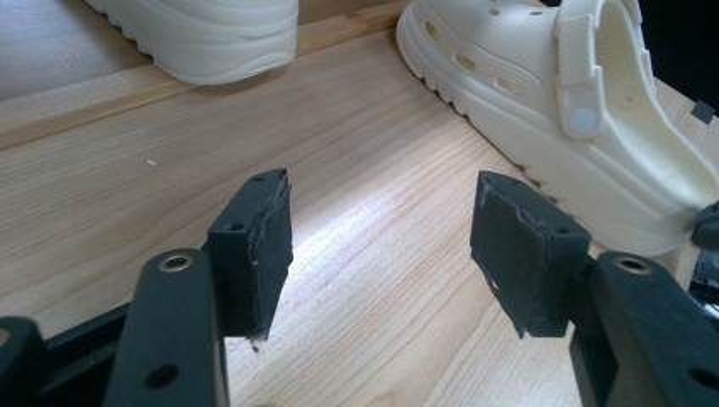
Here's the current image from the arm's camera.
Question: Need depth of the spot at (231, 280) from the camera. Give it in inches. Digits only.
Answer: 3.1

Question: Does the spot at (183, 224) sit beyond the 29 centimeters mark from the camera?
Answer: Nope

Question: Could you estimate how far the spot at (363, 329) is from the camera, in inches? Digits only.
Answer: 6.6

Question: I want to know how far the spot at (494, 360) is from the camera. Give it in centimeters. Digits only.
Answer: 17.6

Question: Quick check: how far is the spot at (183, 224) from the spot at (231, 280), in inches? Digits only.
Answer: 4.3

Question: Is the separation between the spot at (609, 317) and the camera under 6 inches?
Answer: Yep

